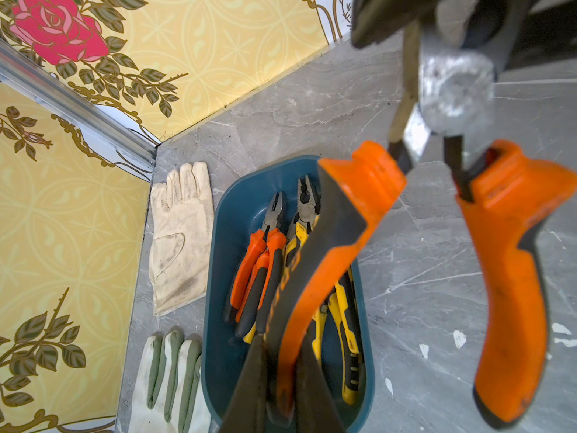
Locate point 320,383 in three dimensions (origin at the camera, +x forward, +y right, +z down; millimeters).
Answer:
(71, 9, 44)

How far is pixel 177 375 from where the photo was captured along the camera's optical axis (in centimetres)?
32.1

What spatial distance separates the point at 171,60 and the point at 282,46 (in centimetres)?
20.3

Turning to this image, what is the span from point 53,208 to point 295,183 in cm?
40.7

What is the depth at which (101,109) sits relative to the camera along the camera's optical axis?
19.24 inches

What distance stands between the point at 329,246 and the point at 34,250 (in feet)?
1.622

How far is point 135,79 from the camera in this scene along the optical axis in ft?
1.474

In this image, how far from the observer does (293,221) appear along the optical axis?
29.9cm

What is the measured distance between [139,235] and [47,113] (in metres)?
0.254

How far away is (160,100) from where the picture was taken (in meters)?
0.492

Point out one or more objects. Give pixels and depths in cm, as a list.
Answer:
- white-and-green glove (168,378): 32.8 cm
- lifted pliers (454,91): 5.8 cm

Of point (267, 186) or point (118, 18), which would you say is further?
point (118, 18)

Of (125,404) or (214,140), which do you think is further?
(214,140)

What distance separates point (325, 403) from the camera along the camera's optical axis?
6.5cm

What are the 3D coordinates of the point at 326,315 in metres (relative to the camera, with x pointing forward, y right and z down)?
(0.264, 0.039, 0.096)

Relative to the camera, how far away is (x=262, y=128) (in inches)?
16.74

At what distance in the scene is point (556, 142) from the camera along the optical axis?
9.48 inches

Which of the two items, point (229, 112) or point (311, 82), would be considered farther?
point (229, 112)
